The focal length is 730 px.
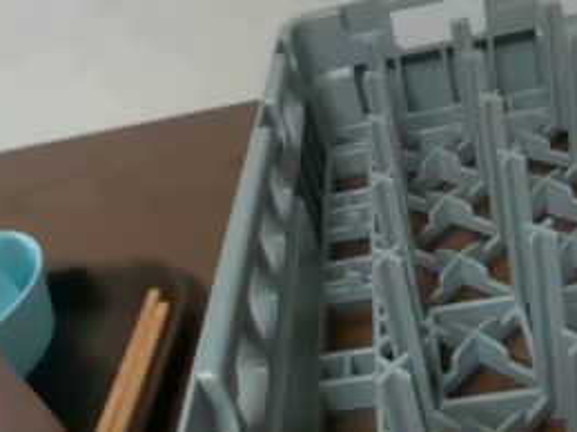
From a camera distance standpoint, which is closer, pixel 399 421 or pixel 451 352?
pixel 399 421

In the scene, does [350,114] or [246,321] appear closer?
[246,321]

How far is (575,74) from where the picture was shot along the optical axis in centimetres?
40.6

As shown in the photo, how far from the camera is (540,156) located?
432 millimetres

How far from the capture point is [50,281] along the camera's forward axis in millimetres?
471

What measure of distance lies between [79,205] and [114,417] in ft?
0.809

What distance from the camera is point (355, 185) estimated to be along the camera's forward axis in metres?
0.457

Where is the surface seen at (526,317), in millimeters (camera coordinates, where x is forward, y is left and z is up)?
(321, -107, -45)

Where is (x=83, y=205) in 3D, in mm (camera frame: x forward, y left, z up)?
(549, 152, 8)

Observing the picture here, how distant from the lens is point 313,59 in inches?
18.41

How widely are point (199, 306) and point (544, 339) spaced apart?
0.202 m

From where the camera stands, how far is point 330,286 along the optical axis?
1.219 ft

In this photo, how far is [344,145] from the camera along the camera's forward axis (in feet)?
1.584

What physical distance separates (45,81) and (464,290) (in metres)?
0.435

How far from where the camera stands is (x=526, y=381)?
296mm

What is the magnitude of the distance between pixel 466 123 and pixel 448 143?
1.8 centimetres

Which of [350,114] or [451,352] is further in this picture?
[350,114]

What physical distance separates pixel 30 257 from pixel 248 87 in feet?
0.892

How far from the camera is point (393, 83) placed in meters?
0.478

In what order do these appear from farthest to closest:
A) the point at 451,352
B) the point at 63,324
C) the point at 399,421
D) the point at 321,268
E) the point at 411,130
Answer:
the point at 411,130 > the point at 63,324 > the point at 321,268 > the point at 451,352 > the point at 399,421

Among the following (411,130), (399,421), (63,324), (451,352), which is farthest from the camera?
(411,130)

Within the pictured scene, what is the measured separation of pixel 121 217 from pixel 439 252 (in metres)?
0.249

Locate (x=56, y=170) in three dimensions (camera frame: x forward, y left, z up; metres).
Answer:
(0.614, 0.192, 0.039)
